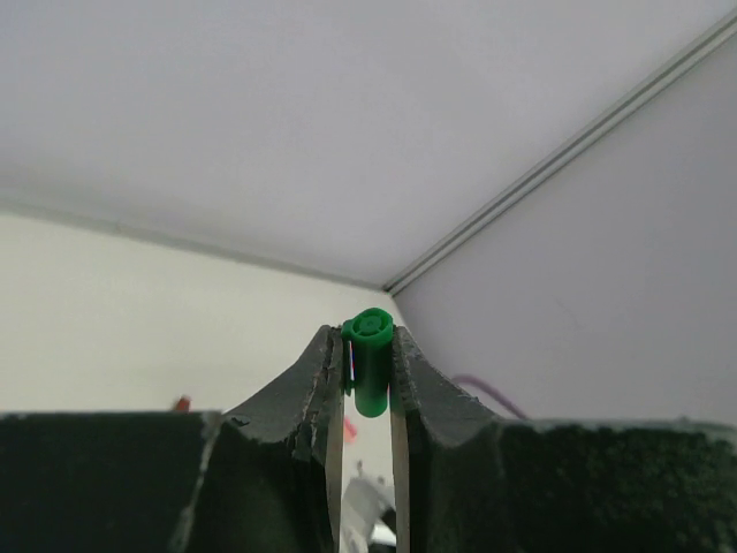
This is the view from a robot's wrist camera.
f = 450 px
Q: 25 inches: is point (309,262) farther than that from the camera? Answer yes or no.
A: yes
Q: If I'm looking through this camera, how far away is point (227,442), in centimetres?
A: 4.1 centimetres
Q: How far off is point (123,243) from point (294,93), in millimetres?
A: 272 millimetres
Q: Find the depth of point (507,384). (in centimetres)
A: 85.4 centimetres
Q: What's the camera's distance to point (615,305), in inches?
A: 30.0 inches
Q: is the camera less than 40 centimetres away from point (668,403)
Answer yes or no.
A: no
